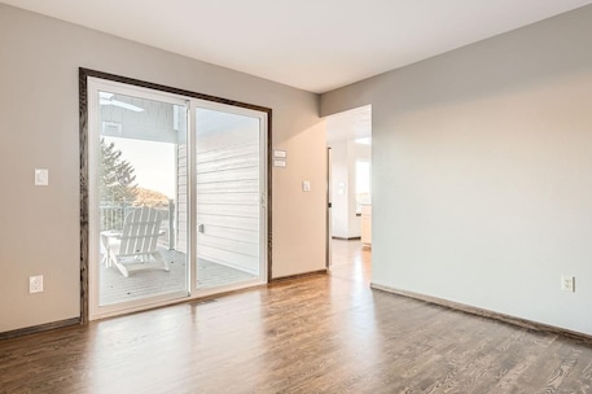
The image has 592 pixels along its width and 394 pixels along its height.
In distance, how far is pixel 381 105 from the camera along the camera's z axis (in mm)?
4246

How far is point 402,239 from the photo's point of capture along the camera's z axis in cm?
400

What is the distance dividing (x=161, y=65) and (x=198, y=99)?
1.55 ft

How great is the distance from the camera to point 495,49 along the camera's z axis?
3.22m

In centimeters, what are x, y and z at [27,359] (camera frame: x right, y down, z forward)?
(-177, 108, 246)

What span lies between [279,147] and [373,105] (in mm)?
1266

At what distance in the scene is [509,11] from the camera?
2772 mm

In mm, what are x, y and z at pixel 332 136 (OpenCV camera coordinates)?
(864, -1394, 8398)

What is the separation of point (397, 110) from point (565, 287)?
2350 millimetres

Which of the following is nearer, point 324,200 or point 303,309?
point 303,309

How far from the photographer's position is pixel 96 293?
326 centimetres

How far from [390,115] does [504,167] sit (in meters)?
1.42

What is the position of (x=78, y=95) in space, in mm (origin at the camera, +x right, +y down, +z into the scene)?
(-1834, -859, 3161)

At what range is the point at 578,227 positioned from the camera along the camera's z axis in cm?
270

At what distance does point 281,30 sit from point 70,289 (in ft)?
9.32

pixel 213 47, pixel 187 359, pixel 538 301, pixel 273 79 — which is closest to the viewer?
pixel 187 359

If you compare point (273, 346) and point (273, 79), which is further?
point (273, 79)

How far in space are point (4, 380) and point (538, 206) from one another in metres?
3.94

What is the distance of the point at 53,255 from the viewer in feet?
9.96

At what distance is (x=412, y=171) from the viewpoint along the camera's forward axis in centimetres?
390

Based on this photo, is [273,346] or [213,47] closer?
[273,346]

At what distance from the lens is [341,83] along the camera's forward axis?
4606 mm

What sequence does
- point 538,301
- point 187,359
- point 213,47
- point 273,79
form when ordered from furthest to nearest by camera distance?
point 273,79 > point 213,47 > point 538,301 > point 187,359
